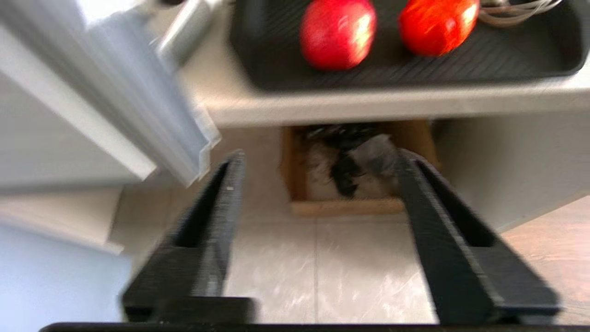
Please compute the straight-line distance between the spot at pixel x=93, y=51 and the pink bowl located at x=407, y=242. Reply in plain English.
This image doesn't seem to have a pink bowl in it.
